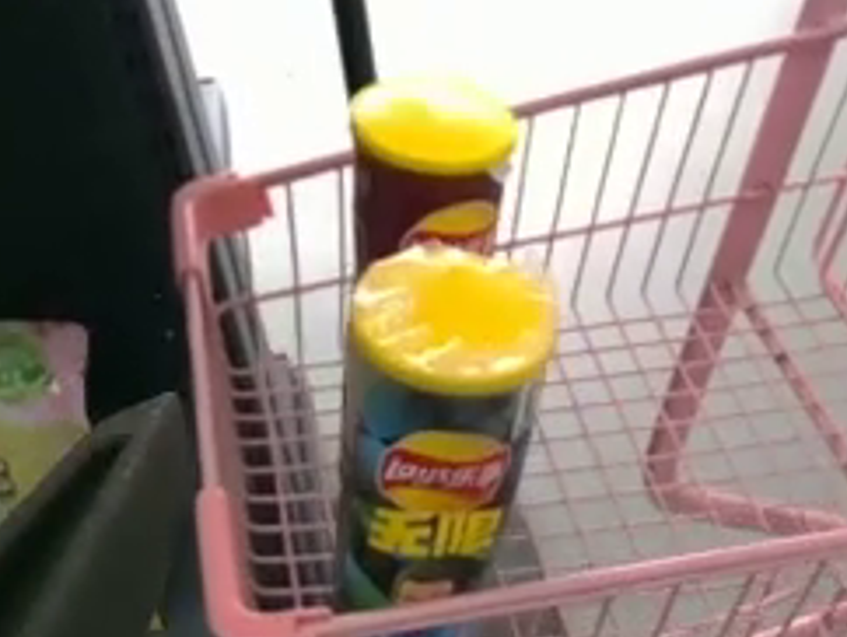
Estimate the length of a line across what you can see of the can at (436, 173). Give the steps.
Actual span: about 6.0 cm
Edges: (356, 175), (503, 172)
Span in pixels = sqrt((503 - 356)^2 + (175 - 172)^2) = 147 px
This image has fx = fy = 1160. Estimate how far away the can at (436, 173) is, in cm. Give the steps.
Depth = focal length * actual span / span in pixels = 1160 * 6.0 / 147 = 47.3 cm
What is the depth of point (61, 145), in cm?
67.8
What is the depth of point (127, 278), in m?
0.754
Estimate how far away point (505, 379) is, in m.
0.365
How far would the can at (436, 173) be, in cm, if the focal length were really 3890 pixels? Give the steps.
Depth = focal length * actual span / span in pixels = 3890 * 6.0 / 147 = 158.8 cm
